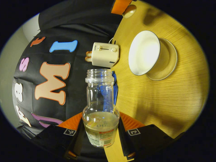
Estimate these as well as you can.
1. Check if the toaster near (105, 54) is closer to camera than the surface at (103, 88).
No
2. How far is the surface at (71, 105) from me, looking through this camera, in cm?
46 centimeters from the camera.
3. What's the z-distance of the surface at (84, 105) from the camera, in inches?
The surface at (84, 105) sits about 19 inches away.
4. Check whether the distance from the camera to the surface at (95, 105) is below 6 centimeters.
No
